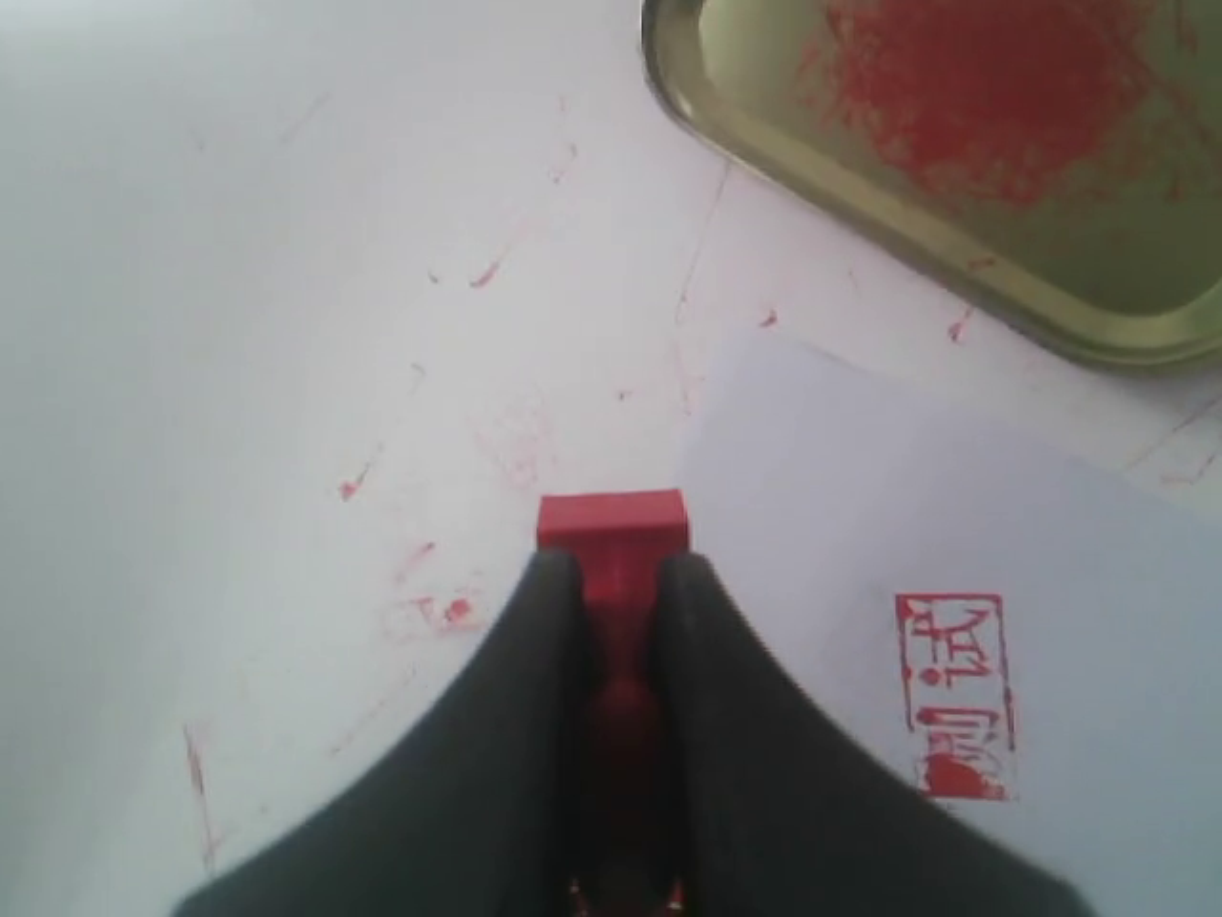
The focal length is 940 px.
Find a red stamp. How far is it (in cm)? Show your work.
Position in the image: (951, 635)
Edge pixels: (948, 594), (968, 797)
Apparent span = sqrt((968 - 948)**2 + (797 - 594)**2) = 204 px
Physical span ~ 3.8 cm
Depth = focal length * physical span / apparent span = 940 * 3.8 / 204 = 17.5 cm
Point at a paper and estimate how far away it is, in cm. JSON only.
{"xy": [888, 533], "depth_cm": 18.9}
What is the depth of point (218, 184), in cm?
25.8
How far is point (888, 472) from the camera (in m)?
0.190
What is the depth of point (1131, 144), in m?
0.170
